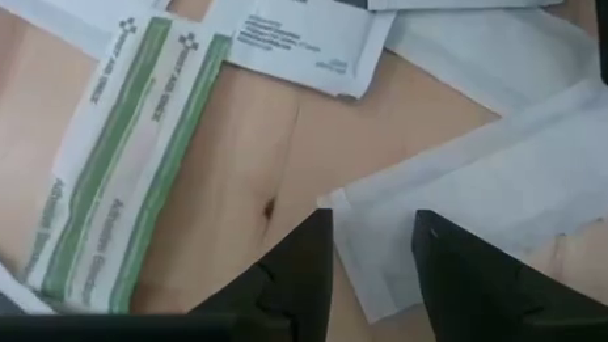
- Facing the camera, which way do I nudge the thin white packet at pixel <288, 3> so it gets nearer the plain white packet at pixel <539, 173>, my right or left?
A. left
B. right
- A. left
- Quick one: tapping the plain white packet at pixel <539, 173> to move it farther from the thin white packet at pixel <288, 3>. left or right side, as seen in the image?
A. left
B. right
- A. left
